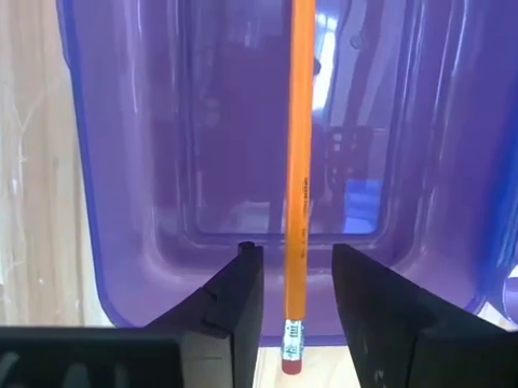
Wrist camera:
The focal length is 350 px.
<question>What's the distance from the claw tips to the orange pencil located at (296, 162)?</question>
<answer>Around 3.0 cm.</answer>
